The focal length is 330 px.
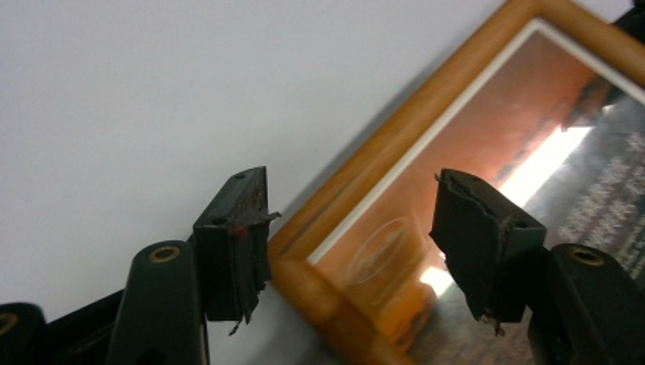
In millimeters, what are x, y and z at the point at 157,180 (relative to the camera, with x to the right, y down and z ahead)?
(-75, -1, 150)

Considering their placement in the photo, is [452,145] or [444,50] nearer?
[452,145]

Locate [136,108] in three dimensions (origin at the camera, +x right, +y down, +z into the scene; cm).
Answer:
(-9.5, -3.8, 16.7)

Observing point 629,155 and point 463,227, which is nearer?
point 463,227

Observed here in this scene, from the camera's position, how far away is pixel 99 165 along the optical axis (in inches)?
5.92

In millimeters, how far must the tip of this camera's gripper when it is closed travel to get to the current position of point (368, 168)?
22

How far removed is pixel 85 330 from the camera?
62 millimetres

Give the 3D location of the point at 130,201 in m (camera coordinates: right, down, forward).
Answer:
(-0.084, 0.008, 0.144)

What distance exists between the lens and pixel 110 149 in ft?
0.51

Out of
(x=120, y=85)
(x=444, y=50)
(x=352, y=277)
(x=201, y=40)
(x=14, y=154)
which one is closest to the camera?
(x=352, y=277)

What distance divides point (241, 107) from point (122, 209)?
2.94 inches

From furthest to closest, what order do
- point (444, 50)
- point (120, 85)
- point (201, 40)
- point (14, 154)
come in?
1. point (444, 50)
2. point (201, 40)
3. point (120, 85)
4. point (14, 154)

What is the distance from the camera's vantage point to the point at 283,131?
170 mm

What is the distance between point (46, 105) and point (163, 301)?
0.536 ft

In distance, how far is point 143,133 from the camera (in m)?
0.16

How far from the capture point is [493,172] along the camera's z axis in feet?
0.42

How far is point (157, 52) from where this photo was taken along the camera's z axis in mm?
187

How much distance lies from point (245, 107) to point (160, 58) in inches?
2.34

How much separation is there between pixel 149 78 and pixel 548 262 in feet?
0.63

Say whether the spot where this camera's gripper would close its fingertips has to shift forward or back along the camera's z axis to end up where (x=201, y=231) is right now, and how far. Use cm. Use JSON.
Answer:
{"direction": "back", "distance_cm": 4.2}

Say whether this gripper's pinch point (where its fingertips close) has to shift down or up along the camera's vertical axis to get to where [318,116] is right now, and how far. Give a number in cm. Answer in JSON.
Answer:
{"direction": "up", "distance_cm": 4.3}

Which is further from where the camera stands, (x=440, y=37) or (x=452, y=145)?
(x=440, y=37)

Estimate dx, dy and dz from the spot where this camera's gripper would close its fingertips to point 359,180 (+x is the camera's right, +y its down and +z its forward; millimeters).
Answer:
(5, -8, 15)

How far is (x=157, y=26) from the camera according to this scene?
197 mm

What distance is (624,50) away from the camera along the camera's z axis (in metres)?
0.14

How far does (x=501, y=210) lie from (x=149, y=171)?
143 mm

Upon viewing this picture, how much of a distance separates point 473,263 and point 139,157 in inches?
5.80
